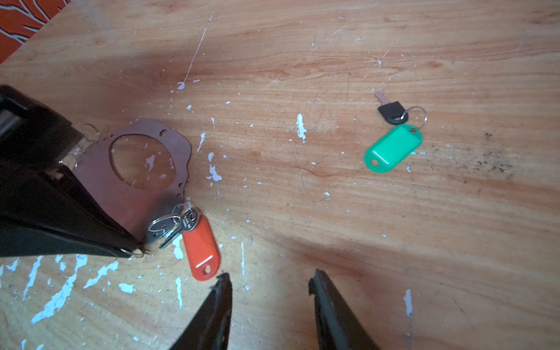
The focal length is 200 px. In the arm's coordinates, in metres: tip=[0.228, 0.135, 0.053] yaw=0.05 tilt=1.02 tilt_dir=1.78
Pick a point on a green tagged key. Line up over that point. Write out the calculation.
Green tagged key: pixel (401, 140)
Spot straight below the gripper: (289, 286)
Error right in the picture ~ 0.092 m
Error up in the picture ~ 0.093 m
Picture right, in the arm's axes = (cos(yaw), sin(yaw)) = (cos(0.05), sin(0.05)) = (0.999, 0.050)
Picture up, in the arm's axes = (-sin(yaw), cos(yaw)) = (-0.050, 0.999)
Move = error right * picture right + error up * picture up = 0.092 * (0.999, 0.050) + 0.093 * (-0.050, 0.999) = (0.087, 0.098) m
New position = tip + move = (0.228, 0.135) + (0.087, 0.098) = (0.315, 0.233) m
Length of the move = sqrt(0.087**2 + 0.098**2) = 0.131 m
Lined up already (within 0.02 m)? 0.131 >= 0.02, so no
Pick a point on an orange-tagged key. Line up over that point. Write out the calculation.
Orange-tagged key: pixel (201, 248)
Spot straight below the gripper: (289, 286)
Error right in the picture ~ -0.068 m
Error up in the picture ~ 0.022 m
Picture right, in the arm's axes = (cos(yaw), sin(yaw)) = (cos(0.05), sin(0.05)) = (0.999, 0.050)
Picture up, in the arm's axes = (-sin(yaw), cos(yaw)) = (-0.050, 0.999)
Move = error right * picture right + error up * picture up = -0.068 * (0.999, 0.050) + 0.022 * (-0.050, 0.999) = (-0.069, 0.019) m
New position = tip + move = (0.228, 0.135) + (-0.069, 0.019) = (0.159, 0.154) m
Length of the move = sqrt((-0.069)**2 + 0.019**2) = 0.072 m
Lined up already (within 0.02 m)? 0.072 >= 0.02, so no
